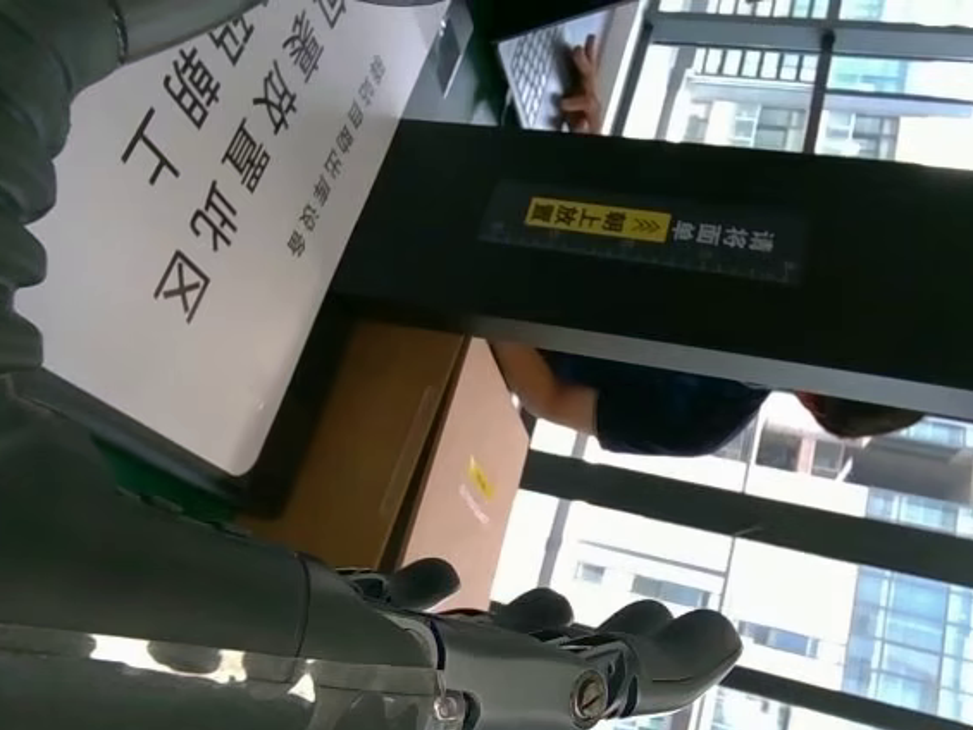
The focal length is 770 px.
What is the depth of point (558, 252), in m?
0.479
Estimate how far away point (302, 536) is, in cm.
49.8
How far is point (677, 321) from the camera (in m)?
0.445
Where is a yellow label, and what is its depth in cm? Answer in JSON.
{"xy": [615, 222], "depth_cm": 47.9}
